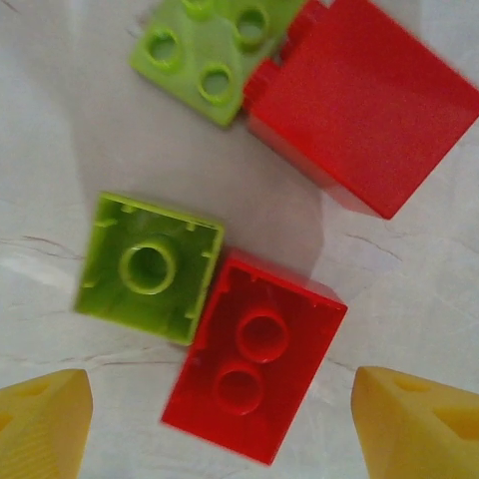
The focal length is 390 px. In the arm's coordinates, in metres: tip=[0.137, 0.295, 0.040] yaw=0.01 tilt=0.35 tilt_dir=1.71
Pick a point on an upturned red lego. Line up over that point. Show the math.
Upturned red lego: pixel (253, 360)
Spot straight below the gripper: (221, 368)
Error right in the image: about 0.009 m
Error up in the image: about 0.004 m
Image right, in the arm's axes = (cos(yaw), sin(yaw)) = (cos(0.01), sin(0.01)) = (1.000, 0.010)
Image up, in the arm's axes = (-sin(yaw), cos(yaw)) = (-0.010, 1.000)
Move = error right * image right + error up * image up = 0.009 * (1.000, 0.010) + 0.004 * (-0.010, 1.000) = (0.009, 0.004) m
Goal = tip + move = (0.137, 0.295) + (0.009, 0.004) = (0.146, 0.299) m
Distance to move = sqrt(0.009^2 + 0.004^2) = 0.010 m
Already lined up (within 0.02 m)? 0.010 < 0.02, so yes
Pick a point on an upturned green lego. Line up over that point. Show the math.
Upturned green lego: pixel (150, 267)
Spot straight below the gripper: (221, 368)
Error right in the image: about -0.021 m
Error up in the image: about 0.026 m
Image right, in the arm's axes = (cos(yaw), sin(yaw)) = (cos(0.01), sin(0.01)) = (1.000, 0.010)
Image up, in the arm's axes = (-sin(yaw), cos(yaw)) = (-0.010, 1.000)
Move = error right * image right + error up * image up = -0.021 * (1.000, 0.010) + 0.026 * (-0.010, 1.000) = (-0.021, 0.026) m
Goal = tip + move = (0.137, 0.295) + (-0.021, 0.026) = (0.116, 0.321) m
Distance to move = sqrt((-0.021)^2 + 0.026^2) = 0.033 m
Already lined up (within 0.02 m)? 0.033 >= 0.02, so no
